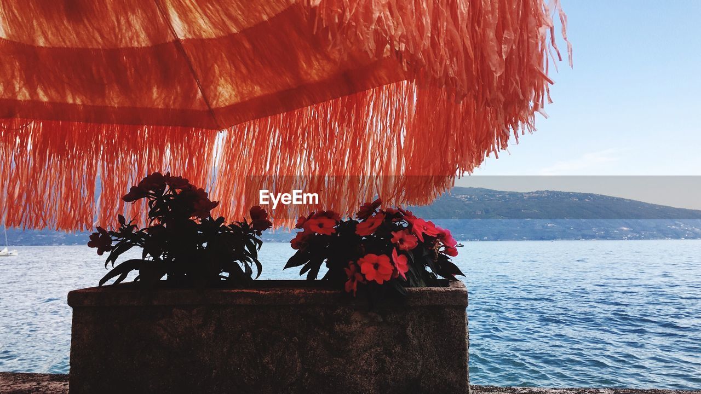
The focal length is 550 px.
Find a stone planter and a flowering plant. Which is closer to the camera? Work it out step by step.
Stone planter: pixel (267, 339), depth ≈ 105.7 cm
Flowering plant: pixel (182, 237), depth ≈ 117.0 cm
Comparison: 105.7 < 117.0
Answer: stone planter
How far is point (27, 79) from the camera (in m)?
1.403
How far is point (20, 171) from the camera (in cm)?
151.5
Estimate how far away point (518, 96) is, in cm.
87.8
